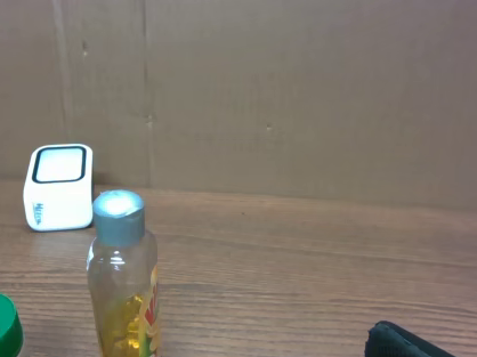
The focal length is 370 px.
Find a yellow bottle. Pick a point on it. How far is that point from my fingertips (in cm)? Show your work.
Where the fingertips would meet: pixel (189, 339), depth ≈ 9.5 cm
Yellow bottle: pixel (121, 257), depth ≈ 22.5 cm
Ahead = object depth − fingertip depth = 22.5 − 9.5 = 13.0 cm
Right of the fingertips ≈ -4.2 cm
Down from the fingertips ≈ -0.2 cm
Straight-line distance = √(ahead² + right² + down²) = √(13.0² + (-4.2)² + (-0.2)²) = 13.7 cm
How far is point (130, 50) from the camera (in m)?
0.57
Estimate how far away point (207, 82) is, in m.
0.57
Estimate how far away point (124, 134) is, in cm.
62.6
